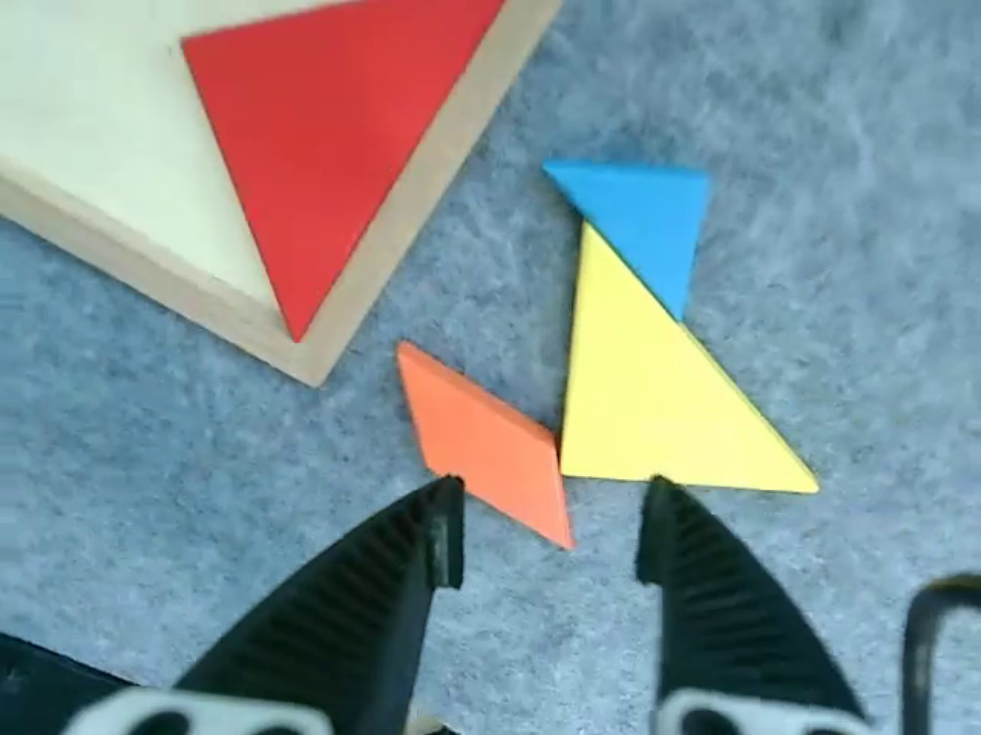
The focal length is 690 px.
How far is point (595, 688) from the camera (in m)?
0.231
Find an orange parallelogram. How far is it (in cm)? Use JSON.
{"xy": [491, 444], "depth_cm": 17.6}
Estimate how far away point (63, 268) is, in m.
0.168
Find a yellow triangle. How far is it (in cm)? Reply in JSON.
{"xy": [659, 391], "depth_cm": 16.5}
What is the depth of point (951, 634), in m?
0.211
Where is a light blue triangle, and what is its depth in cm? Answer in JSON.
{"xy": [644, 213], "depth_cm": 14.7}
